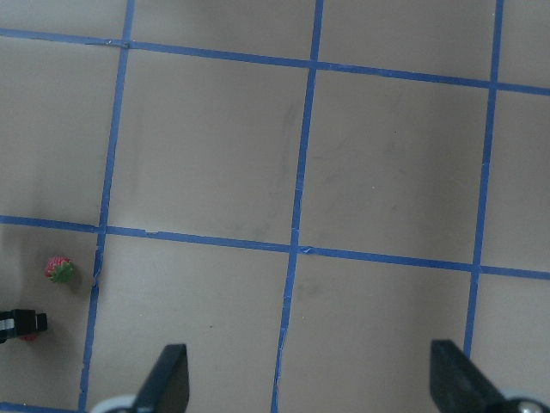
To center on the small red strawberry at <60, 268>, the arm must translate left.
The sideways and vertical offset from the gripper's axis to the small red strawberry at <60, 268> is 0.273 m to the left and 0.048 m down.
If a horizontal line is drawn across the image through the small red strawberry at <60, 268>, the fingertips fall below it.
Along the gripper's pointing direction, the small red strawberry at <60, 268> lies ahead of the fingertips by 0.309 m.
